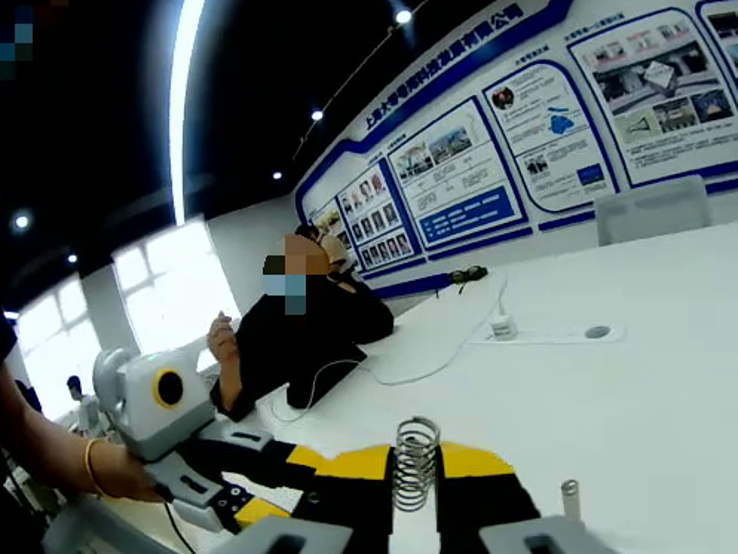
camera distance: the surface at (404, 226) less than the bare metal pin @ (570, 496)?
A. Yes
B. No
B
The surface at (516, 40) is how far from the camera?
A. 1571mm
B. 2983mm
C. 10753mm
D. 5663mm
A
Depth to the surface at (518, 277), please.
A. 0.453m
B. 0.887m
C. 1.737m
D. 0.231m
B
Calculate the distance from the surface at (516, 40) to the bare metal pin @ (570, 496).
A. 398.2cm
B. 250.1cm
B
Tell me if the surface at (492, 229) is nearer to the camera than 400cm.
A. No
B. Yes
B
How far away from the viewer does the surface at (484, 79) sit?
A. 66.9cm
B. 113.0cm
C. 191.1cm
C
